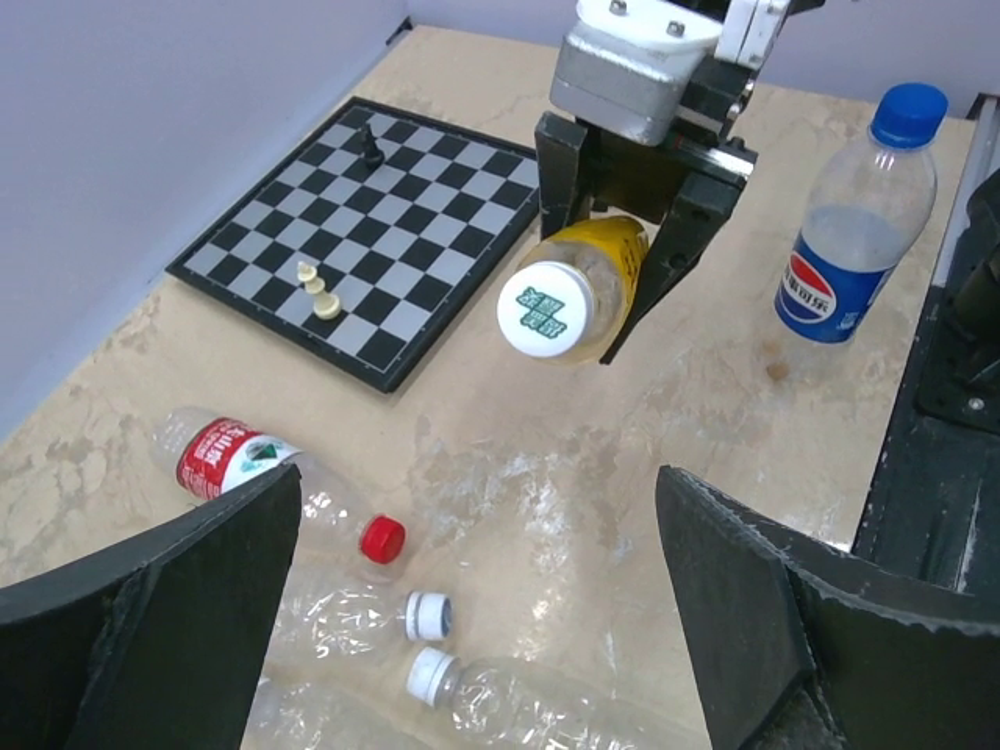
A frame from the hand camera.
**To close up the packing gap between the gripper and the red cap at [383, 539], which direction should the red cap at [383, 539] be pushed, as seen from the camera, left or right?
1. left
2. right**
2

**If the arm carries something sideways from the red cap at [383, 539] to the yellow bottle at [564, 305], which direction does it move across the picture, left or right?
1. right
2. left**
1

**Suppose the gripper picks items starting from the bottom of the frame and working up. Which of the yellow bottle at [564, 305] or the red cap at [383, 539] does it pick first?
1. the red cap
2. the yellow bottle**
1

